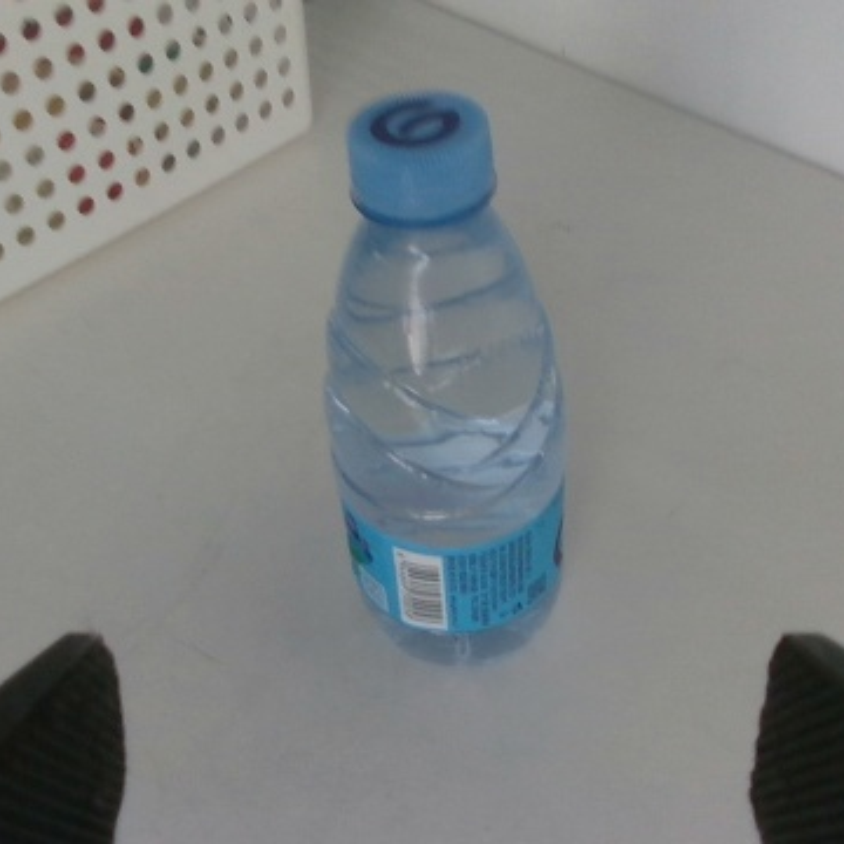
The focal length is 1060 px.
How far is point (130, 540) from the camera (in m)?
0.373
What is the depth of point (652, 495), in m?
0.365
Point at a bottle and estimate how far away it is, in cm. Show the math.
Pixel: (444, 383)
Endpoints: (323, 396), (555, 360)
Size in the image = √((555 - 323)² + (396 - 360)²) = 235 px
Physical size ≈ 6.0 cm
Depth = focal length · physical size / size in the image = 1060 · 6.0 / 235 = 27.1 cm
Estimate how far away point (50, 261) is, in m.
0.485
